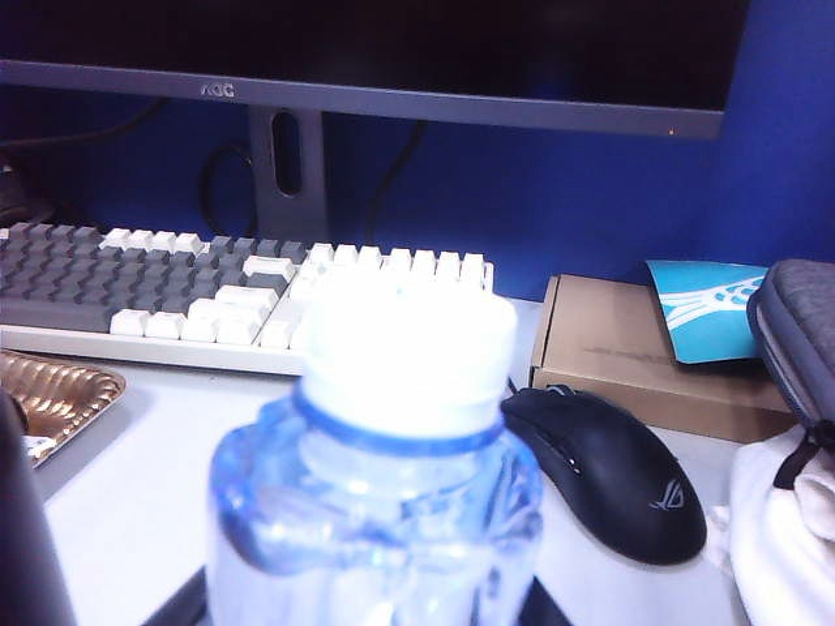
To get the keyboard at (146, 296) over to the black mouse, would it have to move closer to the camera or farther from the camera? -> Closer
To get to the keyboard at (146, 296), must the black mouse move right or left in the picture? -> Left
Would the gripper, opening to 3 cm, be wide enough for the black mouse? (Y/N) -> N
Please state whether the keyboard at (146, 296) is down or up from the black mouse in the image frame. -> Up
